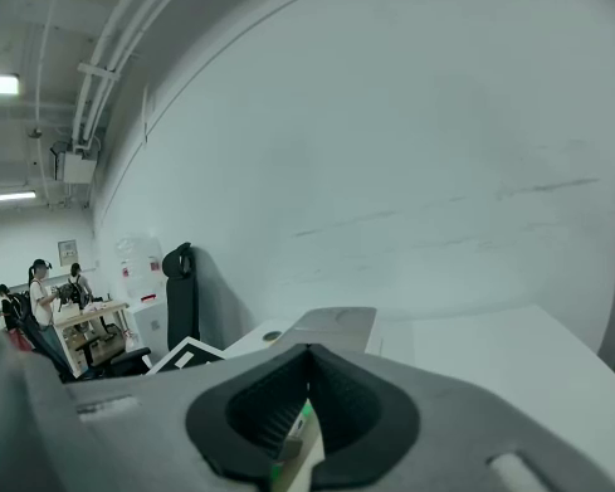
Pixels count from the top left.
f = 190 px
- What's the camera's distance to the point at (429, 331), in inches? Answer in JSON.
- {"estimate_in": 15.8}
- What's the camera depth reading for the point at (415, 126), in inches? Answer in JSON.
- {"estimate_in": 16.7}
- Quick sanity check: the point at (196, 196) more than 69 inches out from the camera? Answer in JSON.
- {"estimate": false}
